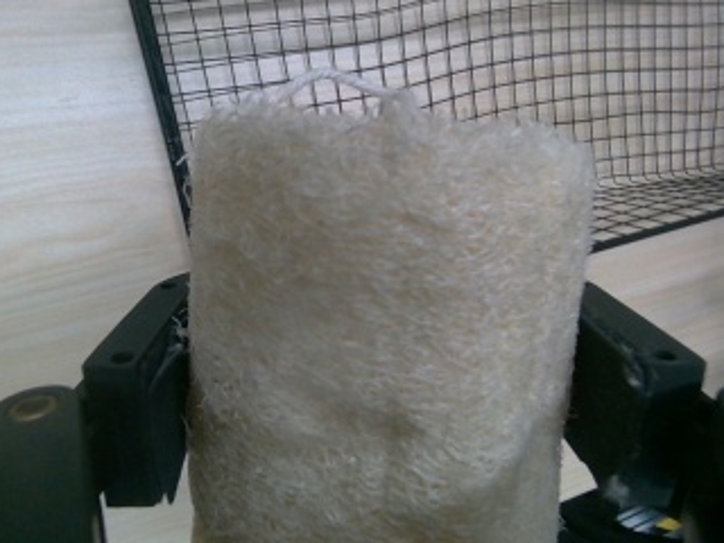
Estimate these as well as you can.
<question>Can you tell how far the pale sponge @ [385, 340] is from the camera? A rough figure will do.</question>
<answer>65 mm</answer>
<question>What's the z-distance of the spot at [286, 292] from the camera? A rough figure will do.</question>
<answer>65 mm</answer>
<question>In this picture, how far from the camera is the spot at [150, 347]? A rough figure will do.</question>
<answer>69 mm</answer>
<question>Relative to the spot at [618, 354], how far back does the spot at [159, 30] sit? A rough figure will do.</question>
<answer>133 mm</answer>
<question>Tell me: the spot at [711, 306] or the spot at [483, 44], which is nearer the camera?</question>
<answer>the spot at [483, 44]</answer>
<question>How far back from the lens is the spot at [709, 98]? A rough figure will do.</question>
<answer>342 mm</answer>
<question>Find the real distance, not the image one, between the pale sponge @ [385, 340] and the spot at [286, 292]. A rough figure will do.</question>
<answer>15 mm</answer>
